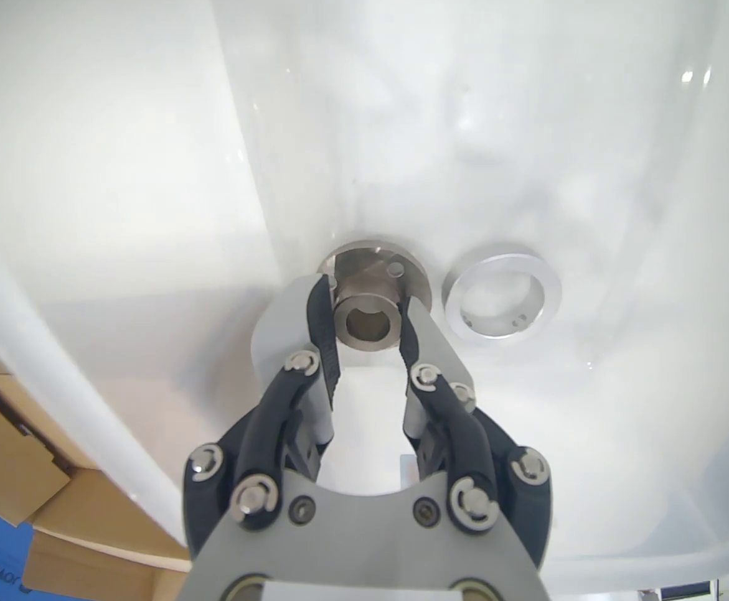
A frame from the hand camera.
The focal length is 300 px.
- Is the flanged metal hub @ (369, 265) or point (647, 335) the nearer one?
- the flanged metal hub @ (369, 265)
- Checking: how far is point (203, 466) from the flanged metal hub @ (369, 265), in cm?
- roughly 9.3 cm
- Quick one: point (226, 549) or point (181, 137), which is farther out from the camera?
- point (181, 137)
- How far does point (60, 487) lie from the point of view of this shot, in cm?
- roughly 25.4 cm
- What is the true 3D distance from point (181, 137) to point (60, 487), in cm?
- roughly 36.4 cm
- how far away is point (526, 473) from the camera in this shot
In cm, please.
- roughly 7.0 cm
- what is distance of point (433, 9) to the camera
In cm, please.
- roughly 9.1 cm
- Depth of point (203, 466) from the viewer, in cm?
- roughly 7.0 cm
